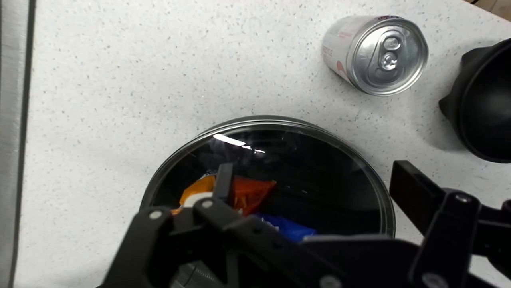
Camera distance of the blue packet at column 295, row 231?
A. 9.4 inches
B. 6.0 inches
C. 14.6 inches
C. 14.6 inches
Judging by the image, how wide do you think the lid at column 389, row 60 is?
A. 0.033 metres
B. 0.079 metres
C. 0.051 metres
C. 0.051 metres
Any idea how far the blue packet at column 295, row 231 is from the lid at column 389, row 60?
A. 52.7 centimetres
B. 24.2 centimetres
B. 24.2 centimetres
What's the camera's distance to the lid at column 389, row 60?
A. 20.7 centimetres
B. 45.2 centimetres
A. 20.7 centimetres
